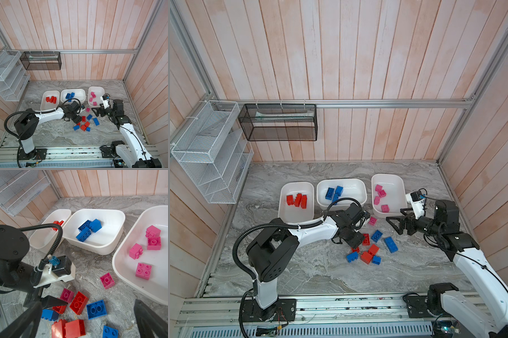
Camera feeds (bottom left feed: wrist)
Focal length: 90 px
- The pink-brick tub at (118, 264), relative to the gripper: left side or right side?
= right
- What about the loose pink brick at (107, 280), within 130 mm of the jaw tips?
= no
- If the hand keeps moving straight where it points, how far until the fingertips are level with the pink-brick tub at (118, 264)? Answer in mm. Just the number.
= 152
